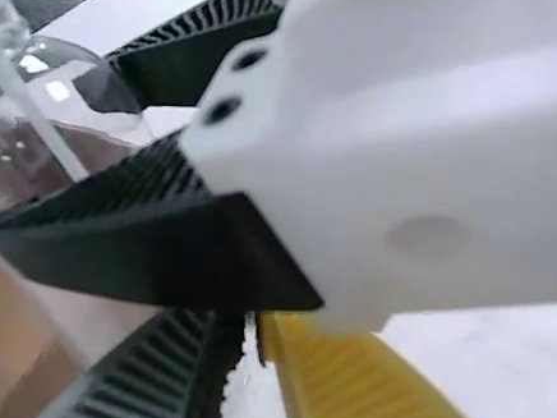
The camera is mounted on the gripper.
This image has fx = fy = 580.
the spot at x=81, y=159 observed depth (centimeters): 12.2
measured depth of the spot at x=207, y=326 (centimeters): 10.7
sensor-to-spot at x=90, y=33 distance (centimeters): 48.2
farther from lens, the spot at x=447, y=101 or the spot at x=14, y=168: spot at x=14, y=168
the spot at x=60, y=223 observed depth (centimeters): 9.1
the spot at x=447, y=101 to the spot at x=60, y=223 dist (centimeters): 6.2
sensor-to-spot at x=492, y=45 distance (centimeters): 6.0
